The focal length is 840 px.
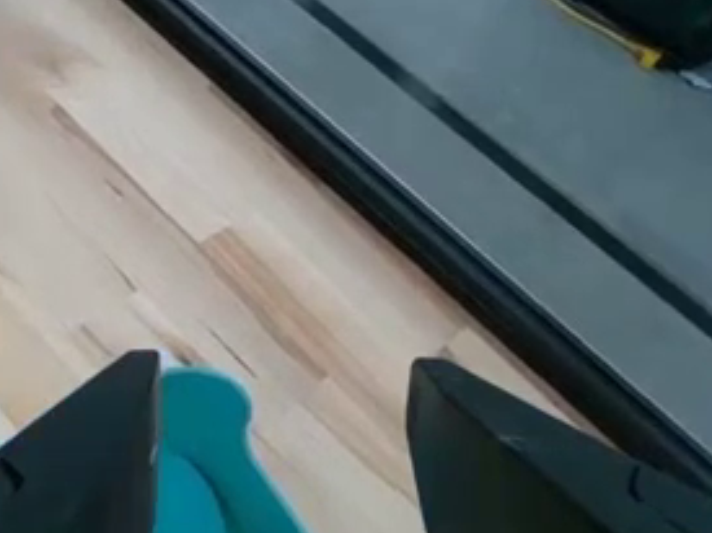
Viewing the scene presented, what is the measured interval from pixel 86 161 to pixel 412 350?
7.54 inches

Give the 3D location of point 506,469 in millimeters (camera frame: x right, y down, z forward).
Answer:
(13, 19, 81)

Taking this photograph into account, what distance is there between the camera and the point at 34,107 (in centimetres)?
42.9

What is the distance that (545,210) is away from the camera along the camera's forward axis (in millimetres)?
2166

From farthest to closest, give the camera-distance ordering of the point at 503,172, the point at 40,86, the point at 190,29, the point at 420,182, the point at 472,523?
the point at 503,172 → the point at 420,182 → the point at 190,29 → the point at 40,86 → the point at 472,523

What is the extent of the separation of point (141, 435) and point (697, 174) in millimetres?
2650

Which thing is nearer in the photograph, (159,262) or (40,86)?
(159,262)

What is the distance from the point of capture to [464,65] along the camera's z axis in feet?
8.089

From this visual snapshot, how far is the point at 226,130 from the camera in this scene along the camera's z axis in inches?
18.78

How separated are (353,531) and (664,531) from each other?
0.303 metres

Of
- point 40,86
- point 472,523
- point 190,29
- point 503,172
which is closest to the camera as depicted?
point 472,523

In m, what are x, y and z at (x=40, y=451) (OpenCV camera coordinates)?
(-0.028, 0.017, 0.073)

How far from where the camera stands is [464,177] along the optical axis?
6.979 feet

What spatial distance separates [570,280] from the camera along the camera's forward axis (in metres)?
2.033

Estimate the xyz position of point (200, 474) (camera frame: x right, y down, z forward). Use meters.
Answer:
(-0.060, 0.081, 0.323)

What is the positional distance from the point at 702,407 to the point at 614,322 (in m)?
0.243

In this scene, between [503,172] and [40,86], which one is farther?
[503,172]

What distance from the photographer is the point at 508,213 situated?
6.891 feet

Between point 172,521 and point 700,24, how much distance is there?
112.57 inches

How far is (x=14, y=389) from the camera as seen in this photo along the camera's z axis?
0.328 m

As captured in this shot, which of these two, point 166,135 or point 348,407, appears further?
point 166,135

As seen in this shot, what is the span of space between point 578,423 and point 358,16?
83.80 inches

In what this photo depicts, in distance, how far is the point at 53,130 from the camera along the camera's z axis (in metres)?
0.423
